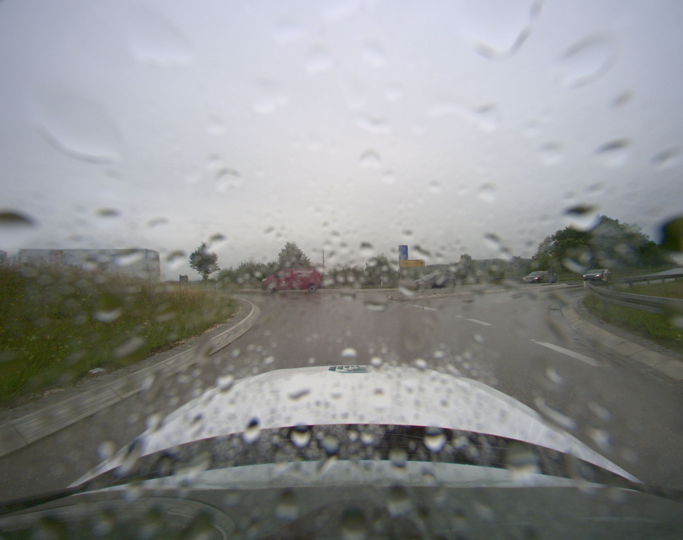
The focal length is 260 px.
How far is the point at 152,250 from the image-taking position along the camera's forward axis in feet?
66.8

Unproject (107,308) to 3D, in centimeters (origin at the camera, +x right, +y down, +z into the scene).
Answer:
(-630, 104, 675)

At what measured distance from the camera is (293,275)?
66.0 ft

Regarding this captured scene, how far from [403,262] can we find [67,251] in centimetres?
2378

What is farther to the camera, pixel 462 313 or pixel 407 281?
pixel 407 281

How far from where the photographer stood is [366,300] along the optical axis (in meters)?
13.5

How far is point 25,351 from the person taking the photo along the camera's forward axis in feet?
11.6

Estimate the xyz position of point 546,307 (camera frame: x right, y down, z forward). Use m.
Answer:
(7.68, 1.48, 9.81)

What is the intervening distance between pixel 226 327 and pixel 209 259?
32290 mm

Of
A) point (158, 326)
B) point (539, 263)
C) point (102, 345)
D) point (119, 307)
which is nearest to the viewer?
point (102, 345)

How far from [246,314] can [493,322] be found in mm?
7434

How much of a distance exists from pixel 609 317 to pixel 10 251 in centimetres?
3369

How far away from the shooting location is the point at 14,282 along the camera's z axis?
644 centimetres

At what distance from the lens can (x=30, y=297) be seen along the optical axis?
5805 millimetres

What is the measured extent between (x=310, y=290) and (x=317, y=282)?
111 inches

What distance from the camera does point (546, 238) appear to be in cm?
6999

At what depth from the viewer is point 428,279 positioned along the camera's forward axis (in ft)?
52.0

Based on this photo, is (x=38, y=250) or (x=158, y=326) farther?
(x=38, y=250)

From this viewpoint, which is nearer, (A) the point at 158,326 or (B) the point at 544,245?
(A) the point at 158,326

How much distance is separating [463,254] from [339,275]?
20.2m

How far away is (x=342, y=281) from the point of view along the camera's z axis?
31.4 m

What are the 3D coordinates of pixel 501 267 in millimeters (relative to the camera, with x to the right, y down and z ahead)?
(25559, -144, 42084)

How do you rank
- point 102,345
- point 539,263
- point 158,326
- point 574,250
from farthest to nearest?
point 574,250
point 539,263
point 158,326
point 102,345
